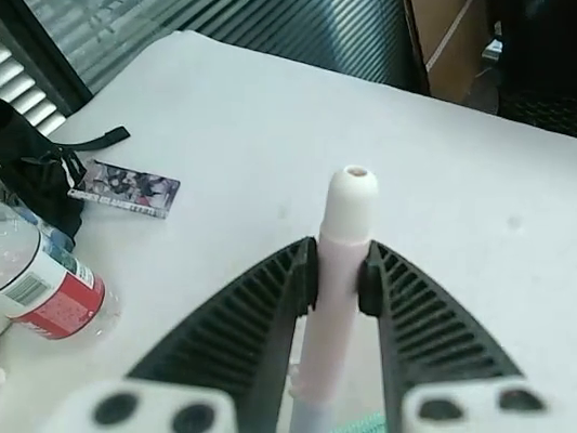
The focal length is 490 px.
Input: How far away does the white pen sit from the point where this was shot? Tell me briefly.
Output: Maybe 13.1 centimetres.
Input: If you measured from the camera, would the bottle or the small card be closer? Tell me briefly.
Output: The bottle, it seems.
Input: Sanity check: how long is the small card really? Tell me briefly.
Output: Around 9.2 centimetres long.
